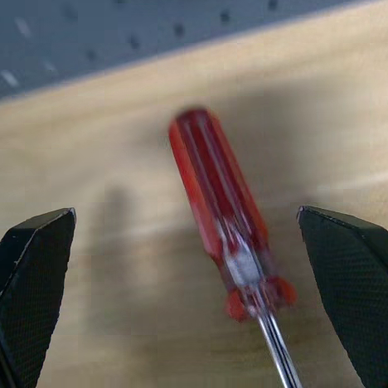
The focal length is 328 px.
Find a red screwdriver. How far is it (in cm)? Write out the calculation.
Position in the image: (224, 215)
Edge pixels: (214, 262), (268, 238)
Size in pixels = sqrt((268 - 214)**2 + (262 - 238)**2) = 59 px
Real size ~ 2.1 cm
Distance from the camera = focal length * real size / size in pixels = 328 * 2.1 / 59 = 11.7 cm
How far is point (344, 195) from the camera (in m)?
0.130
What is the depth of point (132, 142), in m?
0.161
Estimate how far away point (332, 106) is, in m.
0.146
